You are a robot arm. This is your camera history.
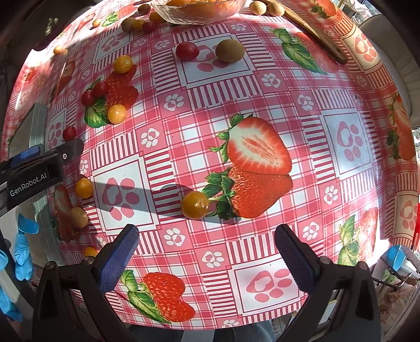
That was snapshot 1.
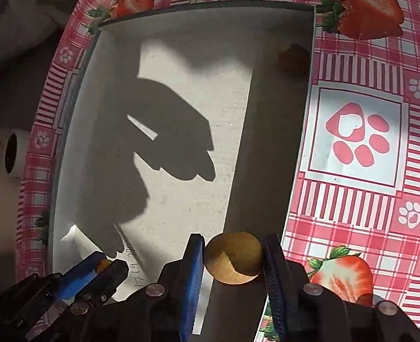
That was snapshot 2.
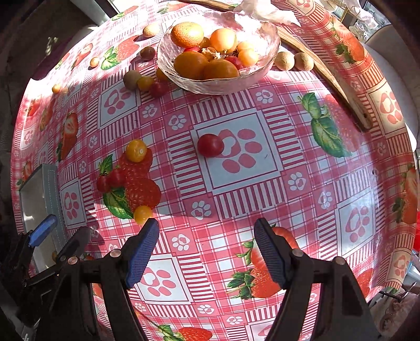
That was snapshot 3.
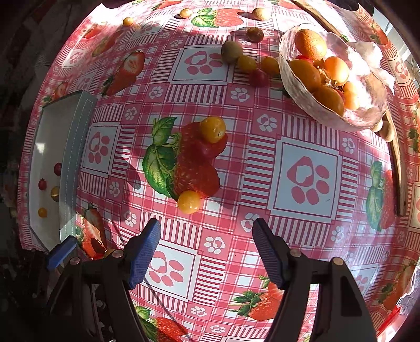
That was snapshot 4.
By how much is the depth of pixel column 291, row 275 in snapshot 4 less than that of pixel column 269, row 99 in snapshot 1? 73 mm
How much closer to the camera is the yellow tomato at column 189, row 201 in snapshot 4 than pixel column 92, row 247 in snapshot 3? 41 mm
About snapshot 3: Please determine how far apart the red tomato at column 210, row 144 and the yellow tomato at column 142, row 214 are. 94 mm
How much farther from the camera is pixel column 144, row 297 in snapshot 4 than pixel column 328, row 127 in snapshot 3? 24 mm
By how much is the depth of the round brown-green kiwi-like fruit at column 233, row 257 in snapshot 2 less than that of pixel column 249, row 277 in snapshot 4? 31 mm
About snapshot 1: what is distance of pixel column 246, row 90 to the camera 134 mm
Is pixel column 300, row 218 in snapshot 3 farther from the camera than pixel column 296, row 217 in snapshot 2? no
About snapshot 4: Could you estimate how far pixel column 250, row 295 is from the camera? 137 mm
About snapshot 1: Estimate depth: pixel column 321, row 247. 126 mm
